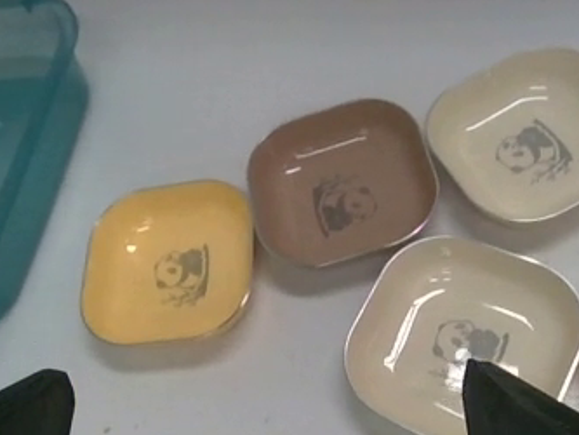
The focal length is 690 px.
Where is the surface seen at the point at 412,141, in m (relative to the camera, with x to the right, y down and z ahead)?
(0.099, -0.060, 0.562)

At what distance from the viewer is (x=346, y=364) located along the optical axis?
0.464 metres

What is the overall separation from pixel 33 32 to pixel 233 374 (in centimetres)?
41.8

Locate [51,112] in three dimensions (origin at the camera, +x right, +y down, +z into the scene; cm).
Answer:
(-21.5, -9.4, 63.2)

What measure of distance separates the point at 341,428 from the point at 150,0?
0.519 meters

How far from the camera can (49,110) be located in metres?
0.622

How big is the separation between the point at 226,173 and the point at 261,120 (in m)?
0.061

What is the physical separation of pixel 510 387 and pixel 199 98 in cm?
58.6

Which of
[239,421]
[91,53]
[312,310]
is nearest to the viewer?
[239,421]

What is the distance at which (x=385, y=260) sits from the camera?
53.5 centimetres

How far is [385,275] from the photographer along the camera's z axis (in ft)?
1.629

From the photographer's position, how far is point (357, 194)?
56.8 cm

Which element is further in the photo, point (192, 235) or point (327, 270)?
point (192, 235)

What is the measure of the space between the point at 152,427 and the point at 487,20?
1.492 ft

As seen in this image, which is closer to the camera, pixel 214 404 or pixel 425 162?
pixel 214 404

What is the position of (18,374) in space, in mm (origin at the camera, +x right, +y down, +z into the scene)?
(-227, 131, 562)

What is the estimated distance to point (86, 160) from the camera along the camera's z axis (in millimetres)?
669

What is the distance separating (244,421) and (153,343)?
3.74 inches

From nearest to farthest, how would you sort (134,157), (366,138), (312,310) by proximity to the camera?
(312,310), (366,138), (134,157)

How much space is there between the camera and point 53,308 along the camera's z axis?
1.929 feet

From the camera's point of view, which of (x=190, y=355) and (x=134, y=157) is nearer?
(x=190, y=355)

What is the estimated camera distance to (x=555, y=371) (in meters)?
0.448

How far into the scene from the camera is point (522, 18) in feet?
2.053
